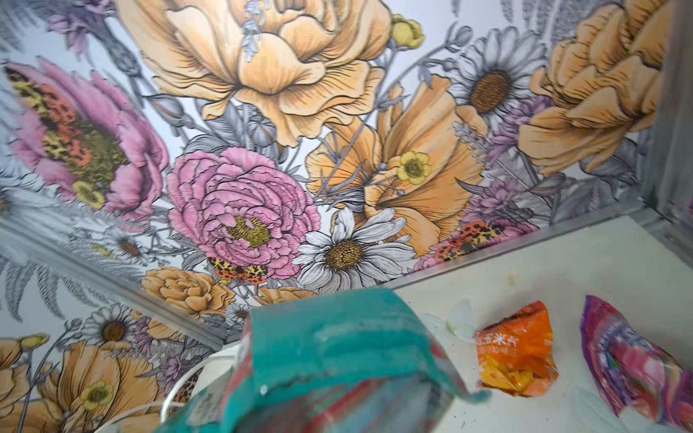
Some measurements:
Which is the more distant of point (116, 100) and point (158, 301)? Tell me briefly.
Point (158, 301) is more distant.
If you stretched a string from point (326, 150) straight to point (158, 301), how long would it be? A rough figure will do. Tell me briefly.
Roughly 737 mm in a straight line.
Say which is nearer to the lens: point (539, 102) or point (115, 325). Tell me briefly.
Point (539, 102) is in front.
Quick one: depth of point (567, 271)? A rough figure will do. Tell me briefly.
I'd say 419 mm.
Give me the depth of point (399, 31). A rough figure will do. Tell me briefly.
That's 314 mm.
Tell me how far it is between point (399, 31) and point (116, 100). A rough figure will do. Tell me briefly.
The distance is about 451 mm.
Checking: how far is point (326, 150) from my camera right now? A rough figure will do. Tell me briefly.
Roughly 423 mm.
